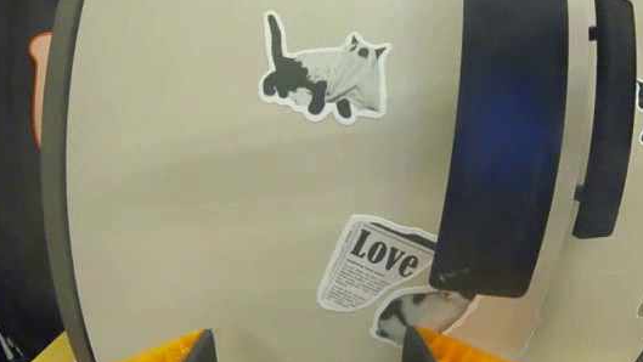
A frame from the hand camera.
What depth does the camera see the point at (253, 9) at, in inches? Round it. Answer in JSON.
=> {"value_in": 6}
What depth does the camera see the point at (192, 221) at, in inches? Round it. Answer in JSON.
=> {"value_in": 7}
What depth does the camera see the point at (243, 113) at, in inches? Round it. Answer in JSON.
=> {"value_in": 6}
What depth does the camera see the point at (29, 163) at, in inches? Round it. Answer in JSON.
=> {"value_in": 24}
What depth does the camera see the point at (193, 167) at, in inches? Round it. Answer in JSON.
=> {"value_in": 7}
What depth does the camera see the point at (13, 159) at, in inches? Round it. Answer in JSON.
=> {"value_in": 24}
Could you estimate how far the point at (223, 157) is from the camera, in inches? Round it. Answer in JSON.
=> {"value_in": 7}
